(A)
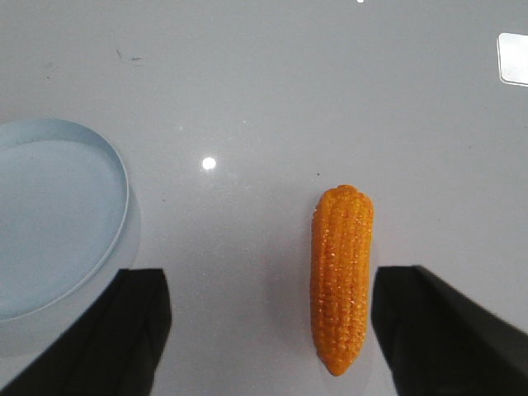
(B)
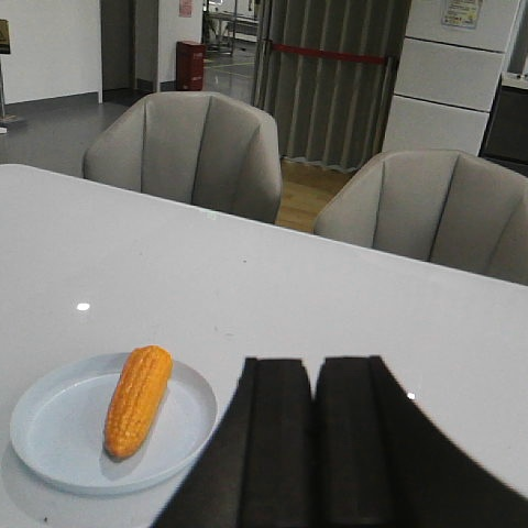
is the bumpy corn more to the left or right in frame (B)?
Left.

